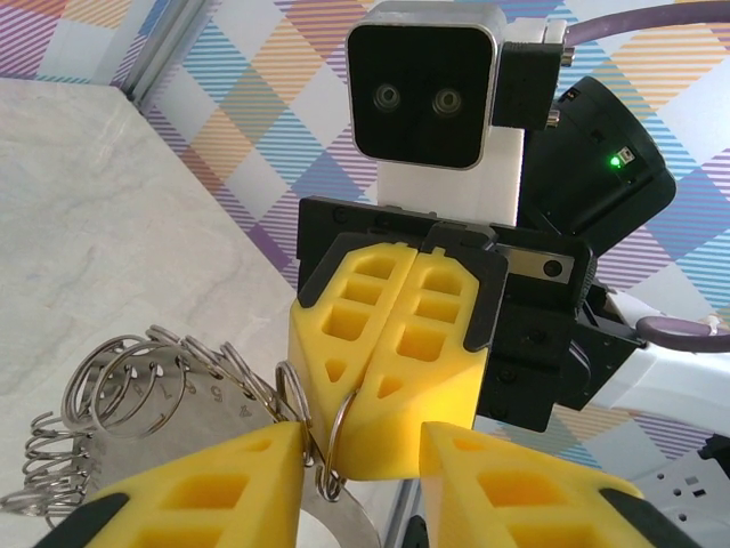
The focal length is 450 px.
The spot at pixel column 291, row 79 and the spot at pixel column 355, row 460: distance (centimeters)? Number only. 68
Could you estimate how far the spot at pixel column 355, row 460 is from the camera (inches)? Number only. 4
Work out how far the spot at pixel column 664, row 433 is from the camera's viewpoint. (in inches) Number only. 26
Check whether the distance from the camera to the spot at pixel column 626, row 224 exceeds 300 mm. Nope
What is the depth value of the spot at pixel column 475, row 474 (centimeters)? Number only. 7
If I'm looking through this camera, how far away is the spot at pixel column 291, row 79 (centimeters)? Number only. 67
